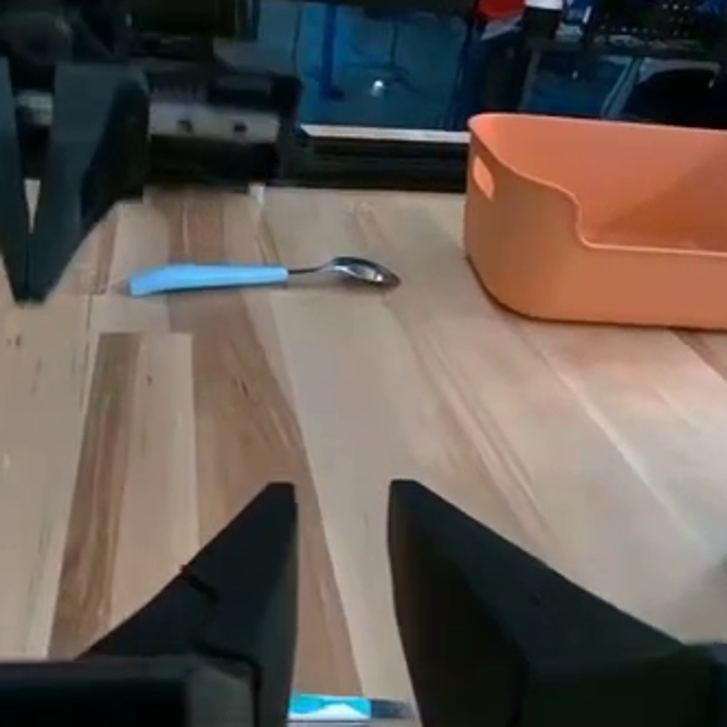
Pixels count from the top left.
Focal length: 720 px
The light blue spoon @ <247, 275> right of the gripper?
No.

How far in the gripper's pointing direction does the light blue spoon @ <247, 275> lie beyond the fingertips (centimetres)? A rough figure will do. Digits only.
30

